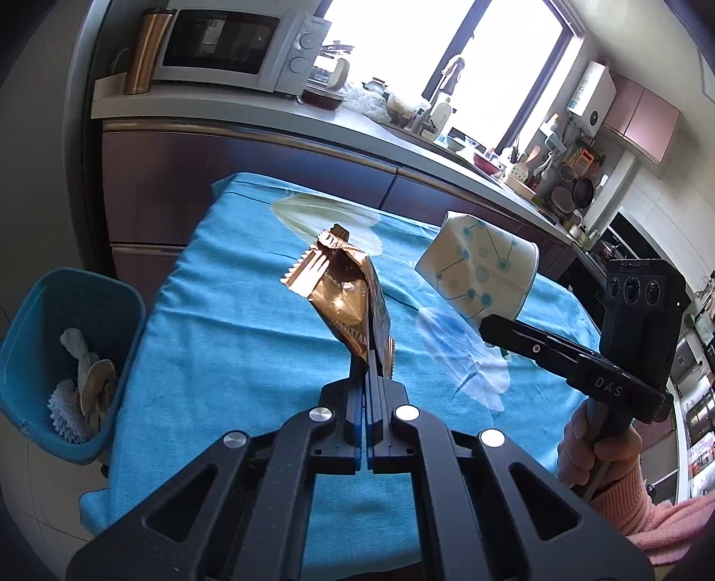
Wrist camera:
Between the gold foil wrapper near (353, 295) and point (154, 224), the object deeper in the scene is point (154, 224).
Measured from the camera, the closer of point (196, 402) and point (174, 166) is point (196, 402).
The z-distance from the camera to point (241, 148) is 18.6 inches.
